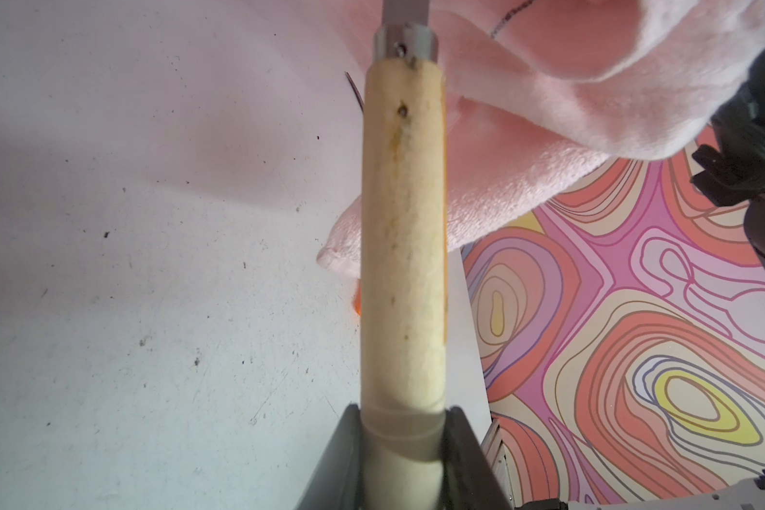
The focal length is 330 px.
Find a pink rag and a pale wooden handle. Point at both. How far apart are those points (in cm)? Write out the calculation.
Pink rag: at (595, 52), depth ≈ 9.9 cm
Pale wooden handle: at (404, 266), depth ≈ 8.1 cm
Offset across the image ≈ 8.3 cm
Depth offset = 9.9 - 8.1 = 1.8 cm
Straight-line distance = sqrt(offset across the image^2 + depth offset^2) = sqrt(8.3^2 + 1.8^2) = 8.5 cm
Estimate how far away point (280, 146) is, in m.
0.290
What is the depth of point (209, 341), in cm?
19.9
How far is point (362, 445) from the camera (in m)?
0.081
